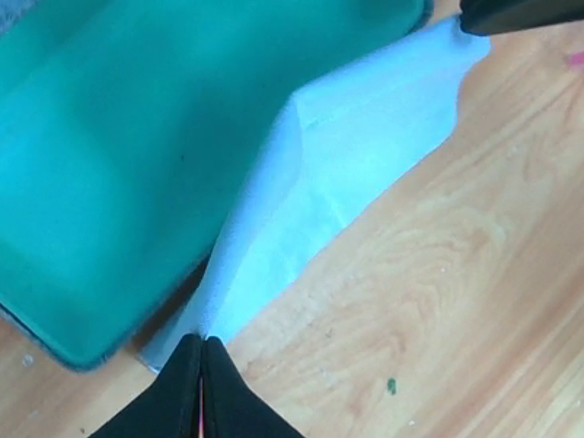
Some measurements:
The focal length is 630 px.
Which has the larger distance to the camera, pixel [353, 416] or pixel [136, 170]?
Answer: Pixel [353, 416].
Work out how far pixel [393, 120] is from the camera's viewpoint.
Answer: 18.7 cm, roughly.
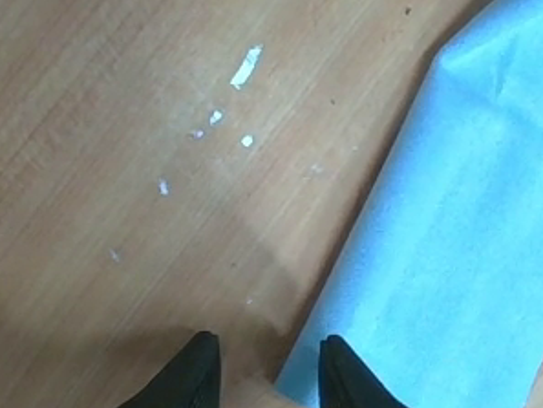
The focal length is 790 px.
Which has the larger distance to the camera, pixel [333, 244] or pixel [70, 200]?
Answer: Pixel [333, 244].
Work out how far pixel [454, 344] is from the camera's viewpoint.
Answer: 17.7 cm, roughly.
